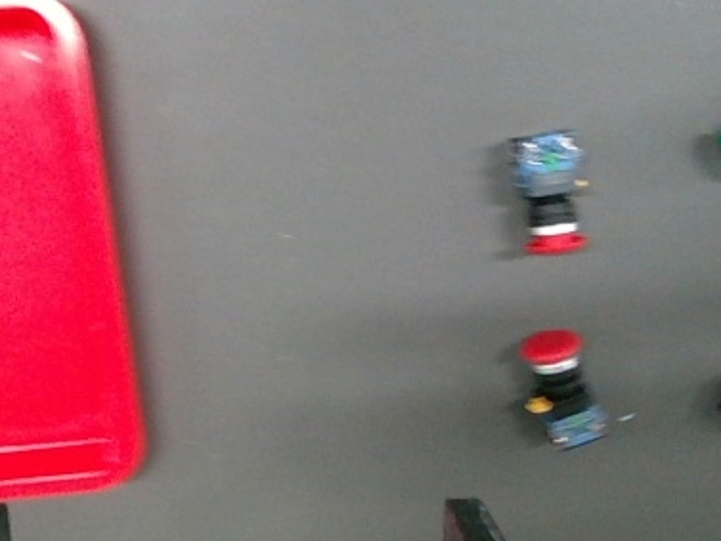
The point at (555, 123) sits 51.2 cm from the camera.
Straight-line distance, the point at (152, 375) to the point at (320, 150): 19.6 cm.
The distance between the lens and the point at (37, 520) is 52.3 cm.
